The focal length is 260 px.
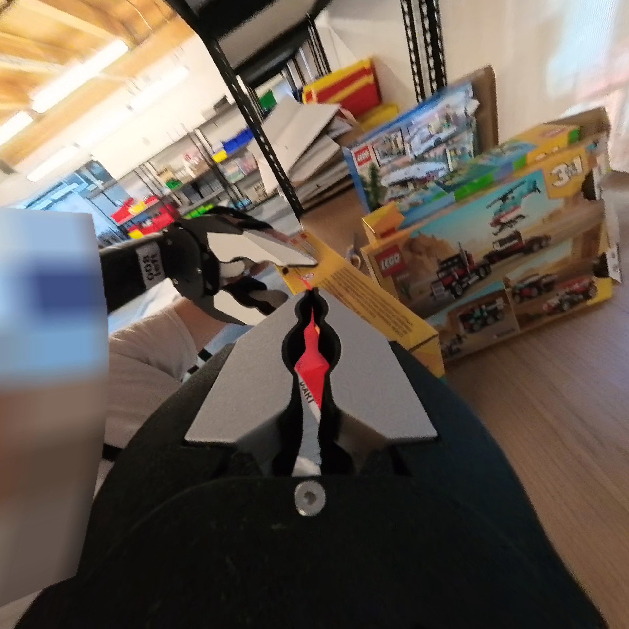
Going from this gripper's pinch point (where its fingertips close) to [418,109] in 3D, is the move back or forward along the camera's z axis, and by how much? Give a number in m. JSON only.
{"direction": "forward", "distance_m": 0.380}

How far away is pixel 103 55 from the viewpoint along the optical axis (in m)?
2.41

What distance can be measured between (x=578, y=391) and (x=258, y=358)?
384mm

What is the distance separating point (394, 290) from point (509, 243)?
142 mm

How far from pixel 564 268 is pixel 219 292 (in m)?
0.40

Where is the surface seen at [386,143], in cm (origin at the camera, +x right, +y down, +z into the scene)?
(14.9, -35.6, 55.0)

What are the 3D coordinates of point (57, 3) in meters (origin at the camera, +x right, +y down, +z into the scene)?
(-2.782, -3.363, 2.853)

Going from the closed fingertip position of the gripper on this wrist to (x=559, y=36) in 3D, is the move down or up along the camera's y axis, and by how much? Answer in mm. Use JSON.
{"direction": "up", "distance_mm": 502}

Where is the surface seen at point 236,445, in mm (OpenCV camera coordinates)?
(-19, 31, 63)

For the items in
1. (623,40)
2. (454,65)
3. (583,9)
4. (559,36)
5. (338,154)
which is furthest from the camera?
(338,154)

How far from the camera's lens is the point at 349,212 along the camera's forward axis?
87.1 centimetres

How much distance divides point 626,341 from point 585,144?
0.23 meters

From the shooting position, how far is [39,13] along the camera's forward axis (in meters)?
3.21

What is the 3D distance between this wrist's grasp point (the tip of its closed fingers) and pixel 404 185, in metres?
0.57

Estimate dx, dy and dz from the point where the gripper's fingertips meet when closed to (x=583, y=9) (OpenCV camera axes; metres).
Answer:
(0.450, -0.494, 0.286)

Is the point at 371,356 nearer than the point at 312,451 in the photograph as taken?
Yes

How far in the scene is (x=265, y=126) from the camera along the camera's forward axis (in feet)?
4.39

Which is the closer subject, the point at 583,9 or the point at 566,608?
the point at 566,608

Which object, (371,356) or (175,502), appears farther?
(371,356)

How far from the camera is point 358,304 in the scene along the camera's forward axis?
154 mm

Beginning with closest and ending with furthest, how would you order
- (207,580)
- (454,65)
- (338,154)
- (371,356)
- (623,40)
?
(207,580)
(371,356)
(623,40)
(454,65)
(338,154)

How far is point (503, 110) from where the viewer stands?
0.68 metres

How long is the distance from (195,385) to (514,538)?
0.265 ft

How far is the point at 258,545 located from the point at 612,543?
34.5 centimetres

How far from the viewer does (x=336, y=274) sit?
18.5 centimetres

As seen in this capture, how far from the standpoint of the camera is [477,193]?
319 mm

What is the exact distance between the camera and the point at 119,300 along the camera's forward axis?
218mm
